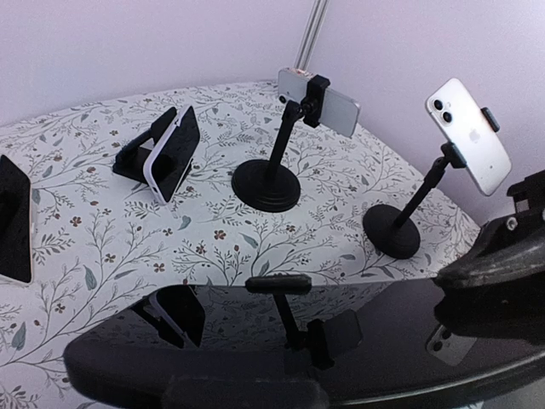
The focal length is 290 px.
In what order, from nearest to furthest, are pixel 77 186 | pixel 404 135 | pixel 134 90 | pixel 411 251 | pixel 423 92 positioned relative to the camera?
pixel 77 186 → pixel 411 251 → pixel 134 90 → pixel 423 92 → pixel 404 135

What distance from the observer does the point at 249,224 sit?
404 millimetres

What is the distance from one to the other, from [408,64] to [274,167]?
0.51m

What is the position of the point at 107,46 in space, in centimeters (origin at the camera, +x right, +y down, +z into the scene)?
(-33.3, -31.6, 47.5)

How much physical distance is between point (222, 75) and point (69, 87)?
401 millimetres

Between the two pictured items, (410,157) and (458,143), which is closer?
(458,143)

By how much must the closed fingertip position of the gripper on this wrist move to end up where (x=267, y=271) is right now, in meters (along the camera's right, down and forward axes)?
(-0.003, 0.037, 0.262)

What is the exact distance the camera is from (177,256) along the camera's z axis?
1.103 feet

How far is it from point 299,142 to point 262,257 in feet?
1.02

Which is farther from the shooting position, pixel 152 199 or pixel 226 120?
pixel 226 120

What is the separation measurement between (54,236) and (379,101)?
799mm

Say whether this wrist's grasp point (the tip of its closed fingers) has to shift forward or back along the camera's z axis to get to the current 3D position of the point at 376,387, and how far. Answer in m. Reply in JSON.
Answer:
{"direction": "back", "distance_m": 0.039}

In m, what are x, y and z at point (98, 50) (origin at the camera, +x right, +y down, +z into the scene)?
(-0.350, -0.305, 0.467)

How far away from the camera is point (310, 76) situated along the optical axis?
0.41 metres

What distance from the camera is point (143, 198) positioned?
1.262 ft

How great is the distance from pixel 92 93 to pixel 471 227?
0.91m

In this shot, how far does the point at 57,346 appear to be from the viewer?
21.3 cm

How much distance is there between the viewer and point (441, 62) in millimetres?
572

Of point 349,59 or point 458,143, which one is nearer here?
point 458,143

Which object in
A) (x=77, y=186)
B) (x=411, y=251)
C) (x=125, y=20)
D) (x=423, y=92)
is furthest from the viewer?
(x=423, y=92)

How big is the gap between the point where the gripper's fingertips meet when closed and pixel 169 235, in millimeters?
291

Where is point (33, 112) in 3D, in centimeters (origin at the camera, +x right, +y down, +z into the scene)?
(-48.9, -18.1, 44.5)

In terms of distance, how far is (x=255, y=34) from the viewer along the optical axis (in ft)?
2.30

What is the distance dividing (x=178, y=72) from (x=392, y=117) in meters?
0.57

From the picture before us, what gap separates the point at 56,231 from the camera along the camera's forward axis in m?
0.30

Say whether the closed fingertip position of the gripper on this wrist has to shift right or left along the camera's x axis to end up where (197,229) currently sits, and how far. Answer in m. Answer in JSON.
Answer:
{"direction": "left", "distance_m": 0.096}

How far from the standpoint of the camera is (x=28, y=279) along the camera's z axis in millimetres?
240
